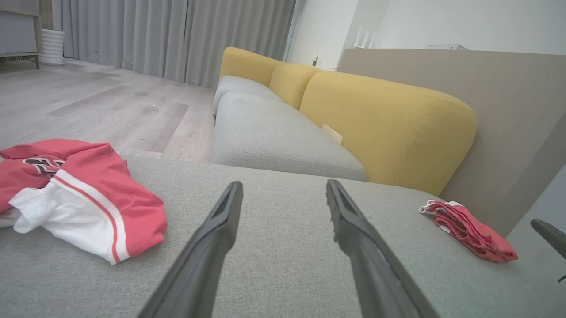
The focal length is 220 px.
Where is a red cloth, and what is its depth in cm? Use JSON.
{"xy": [476, 235], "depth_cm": 39.1}
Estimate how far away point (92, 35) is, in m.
2.800
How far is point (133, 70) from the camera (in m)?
3.125
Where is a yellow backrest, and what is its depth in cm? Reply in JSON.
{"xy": [405, 125], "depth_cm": 77.1}
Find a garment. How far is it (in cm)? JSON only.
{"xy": [69, 188], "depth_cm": 22.8}
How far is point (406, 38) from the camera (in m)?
1.565
